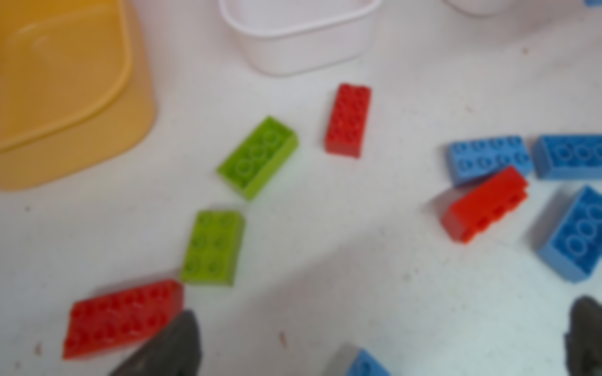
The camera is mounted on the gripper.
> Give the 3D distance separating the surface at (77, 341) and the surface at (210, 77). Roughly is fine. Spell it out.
Twenty-three centimetres
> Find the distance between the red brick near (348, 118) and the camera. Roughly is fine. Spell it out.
Twenty-eight centimetres
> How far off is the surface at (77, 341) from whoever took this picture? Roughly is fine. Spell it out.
Twenty-four centimetres
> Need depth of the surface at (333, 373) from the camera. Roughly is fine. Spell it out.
Twenty-three centimetres
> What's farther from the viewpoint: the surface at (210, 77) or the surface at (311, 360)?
The surface at (210, 77)
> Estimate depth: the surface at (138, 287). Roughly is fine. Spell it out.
Twenty-five centimetres
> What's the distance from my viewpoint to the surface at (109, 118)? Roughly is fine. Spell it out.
Twenty-eight centimetres
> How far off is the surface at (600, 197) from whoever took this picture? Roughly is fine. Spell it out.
Twenty-two centimetres
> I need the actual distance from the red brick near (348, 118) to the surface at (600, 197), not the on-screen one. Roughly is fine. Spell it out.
Twenty-one centimetres
